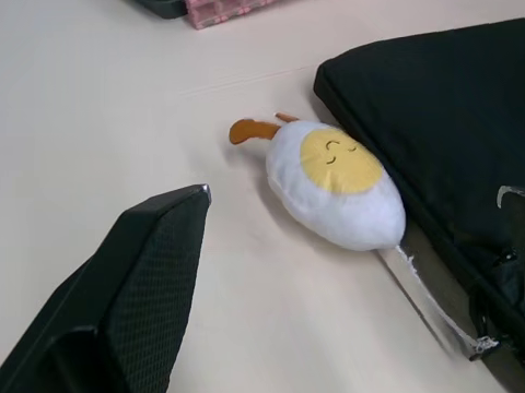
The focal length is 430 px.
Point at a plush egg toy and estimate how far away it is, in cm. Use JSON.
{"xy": [327, 178], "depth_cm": 23.3}
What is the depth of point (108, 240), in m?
0.070
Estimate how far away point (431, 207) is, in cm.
23.2
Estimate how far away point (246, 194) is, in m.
0.272
